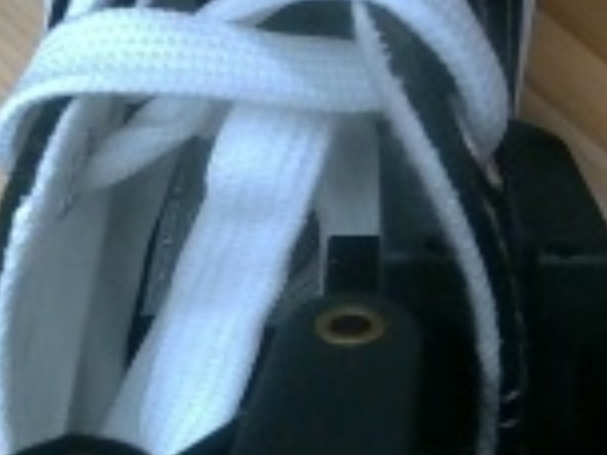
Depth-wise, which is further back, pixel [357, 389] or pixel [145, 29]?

pixel [145, 29]

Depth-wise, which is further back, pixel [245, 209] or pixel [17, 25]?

pixel [17, 25]

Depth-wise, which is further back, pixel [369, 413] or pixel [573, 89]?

pixel [573, 89]

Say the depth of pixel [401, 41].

roughly 9.1 cm

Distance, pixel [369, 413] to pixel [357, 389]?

roughly 0.3 cm

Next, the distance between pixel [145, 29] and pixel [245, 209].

roughly 2.2 cm

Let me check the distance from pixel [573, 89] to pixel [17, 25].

roughly 18.7 cm

